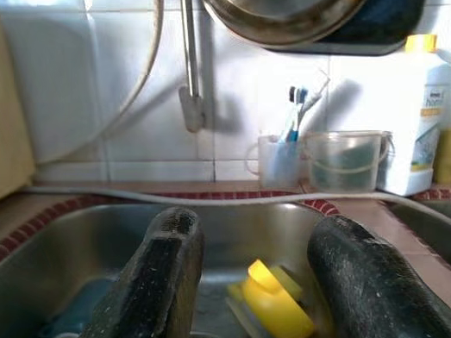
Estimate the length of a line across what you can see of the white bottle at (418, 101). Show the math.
Real size ≈ 22.5 cm
Edges: (404, 194), (429, 34)
Apparent size = sqrt((429 - 404)^2 + (194 - 34)^2) = 162 px
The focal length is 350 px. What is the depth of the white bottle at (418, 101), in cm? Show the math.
Depth = focal length * real size / apparent size = 350 * 22.5 / 162 = 48.6 cm
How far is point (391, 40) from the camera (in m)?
0.509
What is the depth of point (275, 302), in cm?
40.1
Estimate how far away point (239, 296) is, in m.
0.443
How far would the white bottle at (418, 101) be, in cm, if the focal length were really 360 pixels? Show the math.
Depth = focal length * real size / apparent size = 360 * 22.5 / 162 = 50.0 cm
